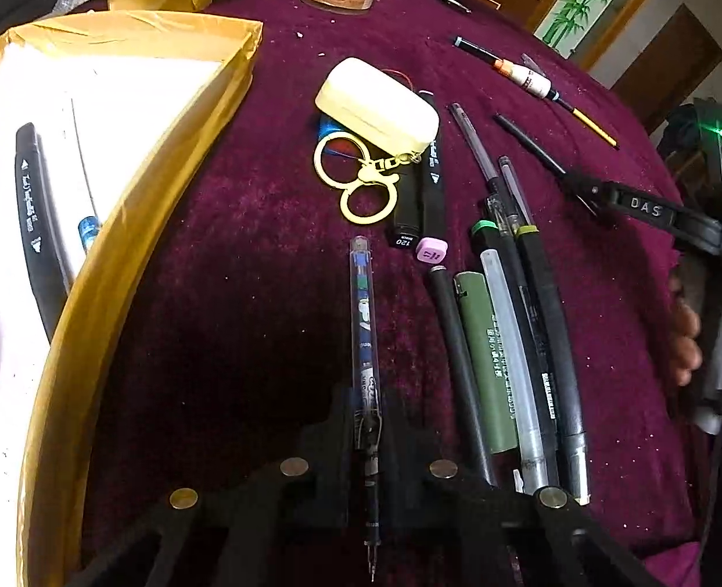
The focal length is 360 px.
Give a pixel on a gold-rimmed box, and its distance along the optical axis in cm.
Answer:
(78, 311), 6.8 cm

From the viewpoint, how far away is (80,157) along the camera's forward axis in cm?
12.6

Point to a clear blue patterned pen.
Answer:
(362, 311)

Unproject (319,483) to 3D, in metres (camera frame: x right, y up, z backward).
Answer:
(-0.009, -0.042, -0.071)

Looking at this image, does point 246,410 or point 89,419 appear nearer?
point 89,419

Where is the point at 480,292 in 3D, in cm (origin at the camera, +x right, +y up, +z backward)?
(5.3, 0.1, -15.2)

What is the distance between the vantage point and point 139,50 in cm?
16.2

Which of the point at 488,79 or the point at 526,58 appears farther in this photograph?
the point at 526,58

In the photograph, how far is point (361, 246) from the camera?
0.483ft

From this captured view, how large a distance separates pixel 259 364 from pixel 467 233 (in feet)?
0.420

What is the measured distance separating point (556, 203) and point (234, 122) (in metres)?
0.231

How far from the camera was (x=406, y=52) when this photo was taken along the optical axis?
28.1 cm

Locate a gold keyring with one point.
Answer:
[370, 175]

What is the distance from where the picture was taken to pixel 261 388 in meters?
0.120

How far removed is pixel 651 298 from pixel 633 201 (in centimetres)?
13.1

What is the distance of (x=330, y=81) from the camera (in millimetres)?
149

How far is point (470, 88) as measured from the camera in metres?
0.284

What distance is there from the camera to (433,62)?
28.7 centimetres

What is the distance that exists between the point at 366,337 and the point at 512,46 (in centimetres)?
56.9

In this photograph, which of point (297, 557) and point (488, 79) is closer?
point (297, 557)
